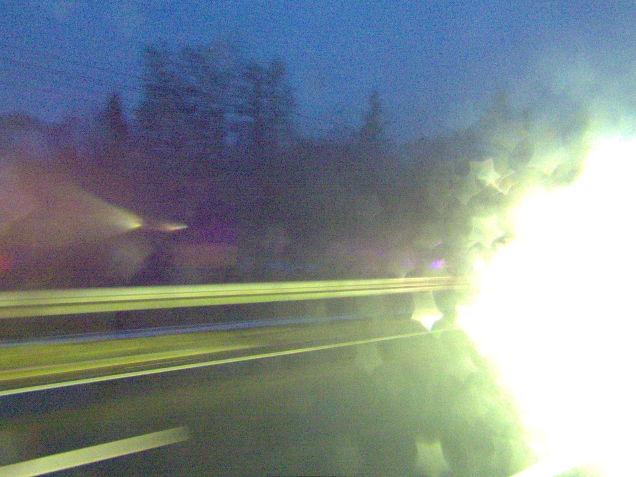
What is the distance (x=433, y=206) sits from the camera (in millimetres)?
39821

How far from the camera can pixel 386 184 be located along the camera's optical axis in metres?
40.1

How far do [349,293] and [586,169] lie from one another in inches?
2161

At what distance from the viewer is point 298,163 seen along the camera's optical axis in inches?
1709

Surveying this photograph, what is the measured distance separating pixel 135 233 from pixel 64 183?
10.2 metres

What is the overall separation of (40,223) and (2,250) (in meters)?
3.93

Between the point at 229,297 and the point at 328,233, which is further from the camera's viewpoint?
the point at 328,233

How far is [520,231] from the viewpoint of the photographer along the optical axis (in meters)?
40.5

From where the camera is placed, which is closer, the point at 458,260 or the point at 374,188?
the point at 458,260

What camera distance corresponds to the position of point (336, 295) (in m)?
6.92

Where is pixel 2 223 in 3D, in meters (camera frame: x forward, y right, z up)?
(33.90, -27.70, 1.29)

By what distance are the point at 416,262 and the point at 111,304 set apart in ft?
155

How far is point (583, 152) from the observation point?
4958 centimetres

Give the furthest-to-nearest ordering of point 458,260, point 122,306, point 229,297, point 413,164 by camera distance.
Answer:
point 413,164
point 458,260
point 229,297
point 122,306

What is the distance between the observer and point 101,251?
4235 cm

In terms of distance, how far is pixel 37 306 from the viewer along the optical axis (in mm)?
4643

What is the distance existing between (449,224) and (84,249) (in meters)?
39.2

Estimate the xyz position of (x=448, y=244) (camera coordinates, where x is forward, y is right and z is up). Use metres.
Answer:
(36.96, 12.24, -0.51)

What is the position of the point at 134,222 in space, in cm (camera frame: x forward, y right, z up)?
(3425, -1614, 134)

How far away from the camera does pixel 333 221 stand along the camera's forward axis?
42.3m

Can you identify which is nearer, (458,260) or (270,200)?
(458,260)

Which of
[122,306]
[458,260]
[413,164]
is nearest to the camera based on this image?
[122,306]

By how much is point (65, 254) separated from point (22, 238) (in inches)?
152
